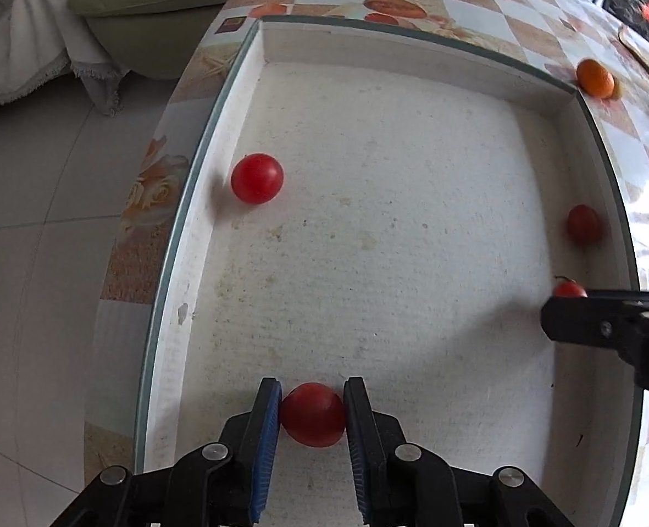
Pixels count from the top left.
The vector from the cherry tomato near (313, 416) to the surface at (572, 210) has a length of 17.2 cm.
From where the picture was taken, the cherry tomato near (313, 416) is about 10.6 cm away.
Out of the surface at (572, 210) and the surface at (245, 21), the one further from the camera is the surface at (245, 21).
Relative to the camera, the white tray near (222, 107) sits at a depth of 13.8 cm.
